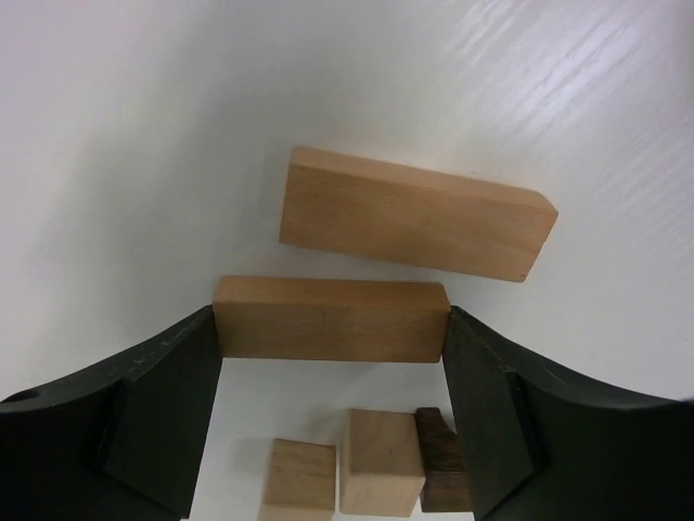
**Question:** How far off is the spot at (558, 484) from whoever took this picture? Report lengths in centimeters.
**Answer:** 6.6 centimeters

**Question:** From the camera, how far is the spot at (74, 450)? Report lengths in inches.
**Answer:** 2.6 inches

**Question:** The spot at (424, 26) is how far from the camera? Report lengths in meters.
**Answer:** 0.103 meters

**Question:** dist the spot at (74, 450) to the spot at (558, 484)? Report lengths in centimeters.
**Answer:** 7.7 centimeters

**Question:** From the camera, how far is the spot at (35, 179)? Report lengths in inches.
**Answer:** 4.8 inches

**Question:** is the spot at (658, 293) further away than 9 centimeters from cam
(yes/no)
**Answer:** Yes

